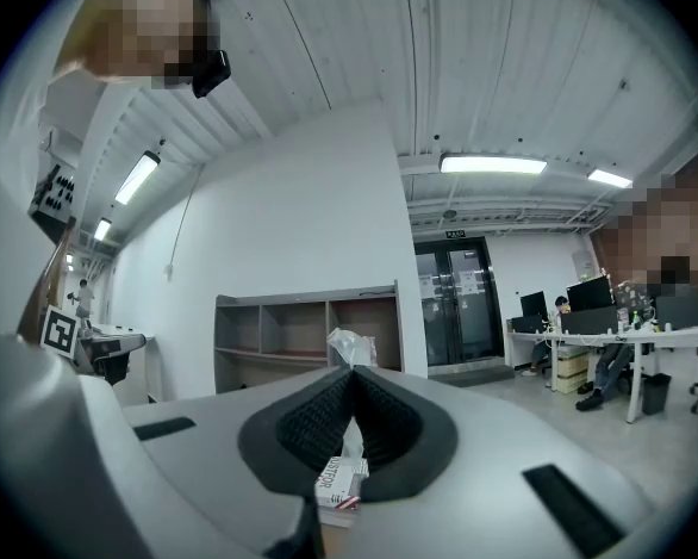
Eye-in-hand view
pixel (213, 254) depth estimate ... 108 centimeters
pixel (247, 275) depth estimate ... 94 centimeters
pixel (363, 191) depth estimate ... 89 centimeters
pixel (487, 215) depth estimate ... 285 centimeters
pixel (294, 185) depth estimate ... 102 centimeters
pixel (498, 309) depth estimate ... 283 centimeters
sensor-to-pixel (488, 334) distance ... 281 centimeters
